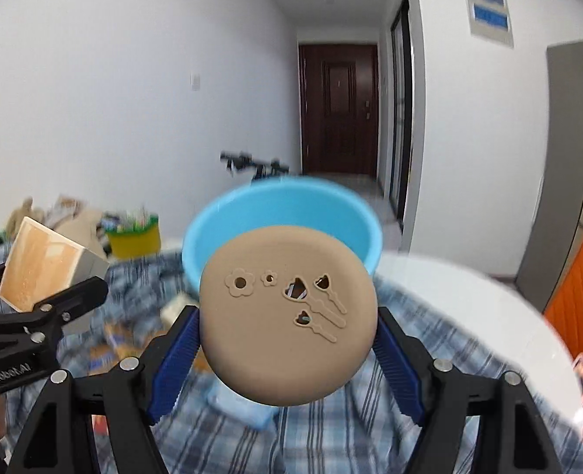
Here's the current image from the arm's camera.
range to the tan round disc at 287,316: 0.103 m.
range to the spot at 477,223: 1.447 m.
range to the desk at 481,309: 0.405 m.
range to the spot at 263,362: 0.093 m.
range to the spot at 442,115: 1.236 m.
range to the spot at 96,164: 0.740 m.
